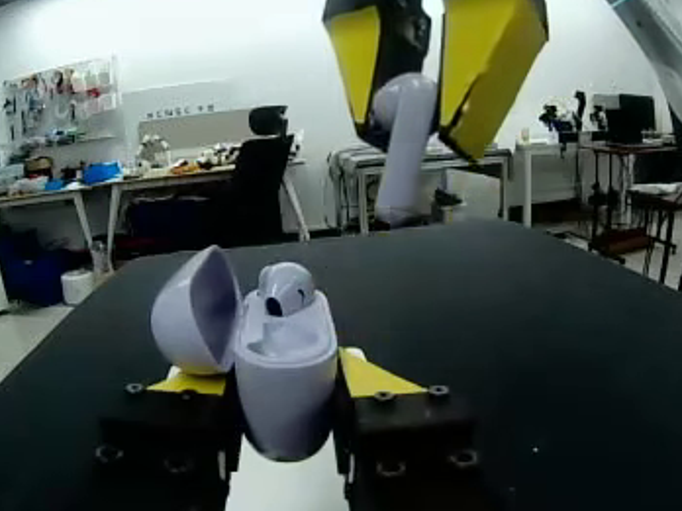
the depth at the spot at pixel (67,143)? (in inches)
105.7 in
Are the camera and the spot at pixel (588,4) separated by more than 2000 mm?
yes
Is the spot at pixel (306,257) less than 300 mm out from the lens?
no
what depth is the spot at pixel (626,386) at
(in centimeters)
24.8 cm
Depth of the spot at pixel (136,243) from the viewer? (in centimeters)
255.0 cm
